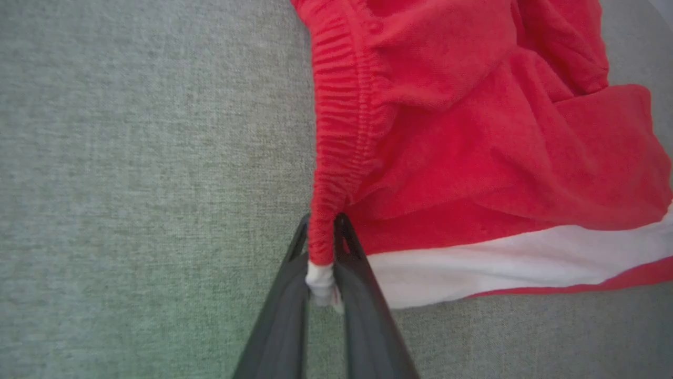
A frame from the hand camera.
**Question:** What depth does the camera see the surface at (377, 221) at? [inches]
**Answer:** The depth is 4.7 in.

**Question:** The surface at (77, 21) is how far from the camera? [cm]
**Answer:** It's roughly 10.0 cm from the lens.

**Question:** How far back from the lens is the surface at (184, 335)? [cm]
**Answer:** Around 9.5 cm.

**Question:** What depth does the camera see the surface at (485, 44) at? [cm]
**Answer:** Looks like 10.4 cm.

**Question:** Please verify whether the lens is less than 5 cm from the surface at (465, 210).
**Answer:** No.

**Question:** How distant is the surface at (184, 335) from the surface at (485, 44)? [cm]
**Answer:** It comes to 16.7 cm.

